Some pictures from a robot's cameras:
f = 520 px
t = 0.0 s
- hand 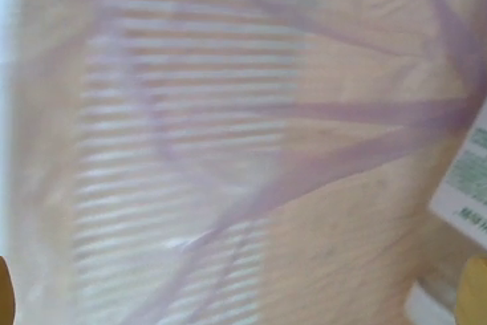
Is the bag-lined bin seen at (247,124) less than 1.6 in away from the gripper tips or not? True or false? false
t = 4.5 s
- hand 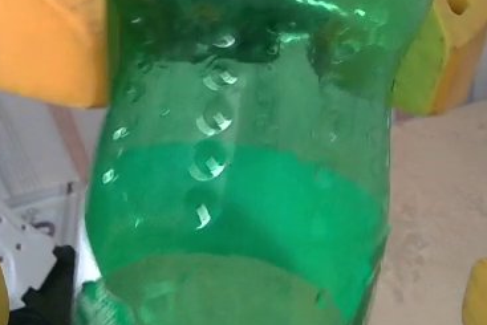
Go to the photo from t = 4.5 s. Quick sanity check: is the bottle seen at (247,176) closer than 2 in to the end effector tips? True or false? true
